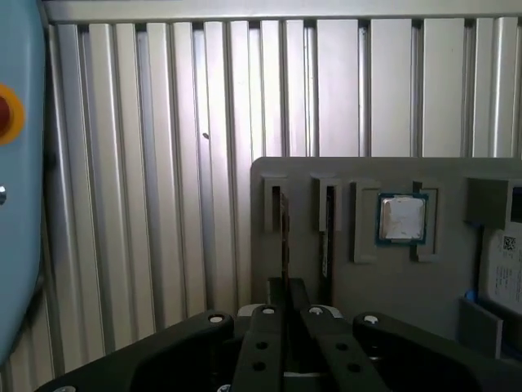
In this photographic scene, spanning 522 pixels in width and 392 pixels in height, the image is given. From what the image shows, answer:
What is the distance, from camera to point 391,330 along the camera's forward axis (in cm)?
11.0

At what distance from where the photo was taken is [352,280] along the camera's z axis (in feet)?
0.776

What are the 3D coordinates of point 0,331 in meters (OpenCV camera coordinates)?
(-0.168, 0.084, 0.205)

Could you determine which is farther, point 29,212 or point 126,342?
point 126,342

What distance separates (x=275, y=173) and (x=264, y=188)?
18 millimetres

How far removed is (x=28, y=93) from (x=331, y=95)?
19.5cm

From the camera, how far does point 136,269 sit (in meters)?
0.237

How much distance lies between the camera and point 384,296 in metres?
0.239

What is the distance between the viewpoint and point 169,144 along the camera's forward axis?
0.230m

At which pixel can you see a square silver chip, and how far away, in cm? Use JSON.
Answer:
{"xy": [401, 219], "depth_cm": 22.2}

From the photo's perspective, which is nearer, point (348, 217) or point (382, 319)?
point (382, 319)

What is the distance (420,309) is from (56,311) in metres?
0.273

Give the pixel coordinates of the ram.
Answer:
[283,242]

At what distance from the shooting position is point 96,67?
223 mm

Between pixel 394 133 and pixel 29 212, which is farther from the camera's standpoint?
pixel 394 133

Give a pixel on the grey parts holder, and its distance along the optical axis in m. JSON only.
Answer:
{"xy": [383, 287], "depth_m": 0.238}

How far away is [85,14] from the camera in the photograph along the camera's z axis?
21.8 cm

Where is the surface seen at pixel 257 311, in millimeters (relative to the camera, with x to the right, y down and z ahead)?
(-2, 41, 120)

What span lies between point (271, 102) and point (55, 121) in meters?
0.153

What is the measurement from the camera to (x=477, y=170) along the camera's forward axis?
23.3 cm
